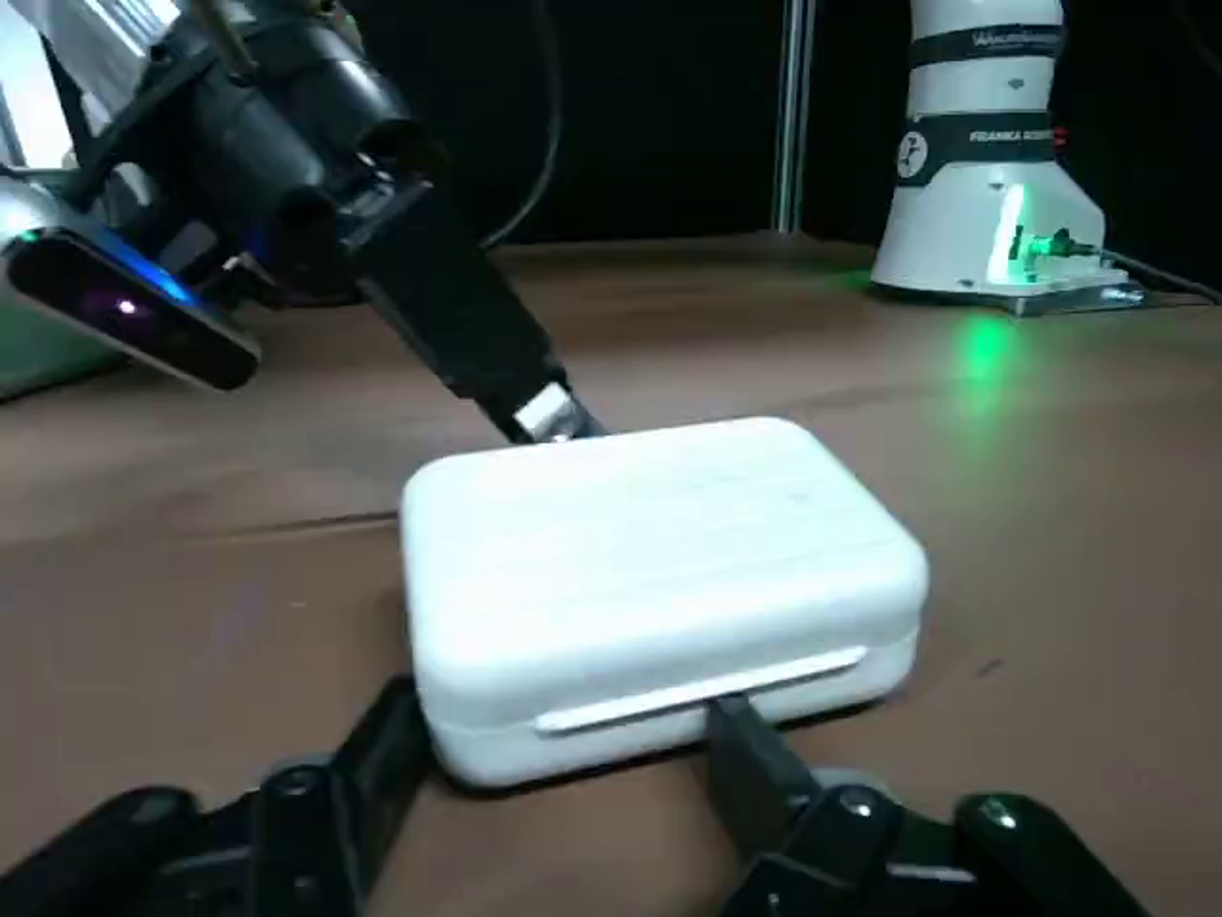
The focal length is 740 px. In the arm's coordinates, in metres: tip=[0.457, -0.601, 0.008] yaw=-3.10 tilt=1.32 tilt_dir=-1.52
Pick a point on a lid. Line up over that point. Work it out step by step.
Lid: at (638, 568)
Where the gripper would land: (575, 709)
Error right in the picture ≈ 0.014 m
Error up in the picture ≈ 0.006 m
Picture right, in the arm's axes = (cos(yaw), sin(yaw)) = (cos(-3.10), sin(-3.10)) = (-0.999, -0.042)
Picture up, in the arm's axes = (-sin(yaw), cos(yaw)) = (0.042, -0.999)
Move = error right × picture right + error up × picture up = 0.014 × (-0.999, -0.042) + 0.006 × (0.042, -0.999) = (-0.014, -0.007) m
New position = tip + move = (0.457, -0.601) + (-0.014, -0.007) = (0.443, -0.608) m
Length of the move = √((-0.014)² + (-0.007)²) = 0.016 m
Lined up before the move (within 0.02 m)? 0.016 < 0.02, so yes
